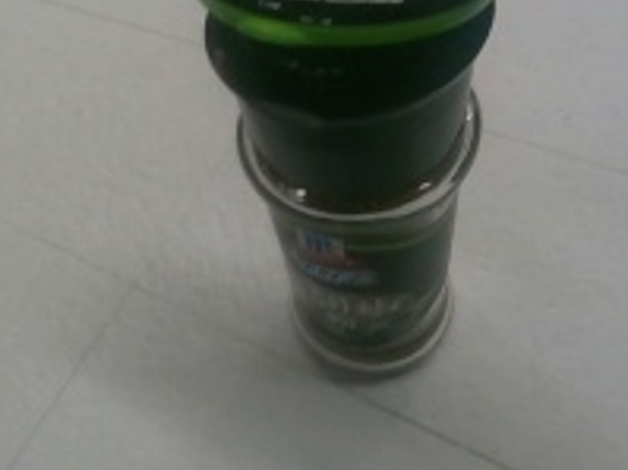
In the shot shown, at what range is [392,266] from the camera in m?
0.134

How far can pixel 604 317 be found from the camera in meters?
0.183

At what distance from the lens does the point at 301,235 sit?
12.9 cm

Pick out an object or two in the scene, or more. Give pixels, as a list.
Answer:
- upright spice jar [351, 152]

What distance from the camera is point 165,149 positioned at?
226 mm

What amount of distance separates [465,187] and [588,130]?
4.1 cm

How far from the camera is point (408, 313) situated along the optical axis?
15.5 centimetres

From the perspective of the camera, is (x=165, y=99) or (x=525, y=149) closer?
(x=525, y=149)

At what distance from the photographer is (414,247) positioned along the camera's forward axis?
13.2 cm

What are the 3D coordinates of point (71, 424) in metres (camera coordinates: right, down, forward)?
(-0.066, 0.052, 0.180)

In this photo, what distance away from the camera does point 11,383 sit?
0.616ft

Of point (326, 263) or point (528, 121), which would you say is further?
point (528, 121)

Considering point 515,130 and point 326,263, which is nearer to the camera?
point 326,263

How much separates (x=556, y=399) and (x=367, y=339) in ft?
0.167

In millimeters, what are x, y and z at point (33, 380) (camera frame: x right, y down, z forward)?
(-80, 41, 188)

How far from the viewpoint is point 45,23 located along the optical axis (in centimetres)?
26.5

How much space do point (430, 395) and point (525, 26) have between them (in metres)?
0.132

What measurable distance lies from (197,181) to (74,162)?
0.046 m
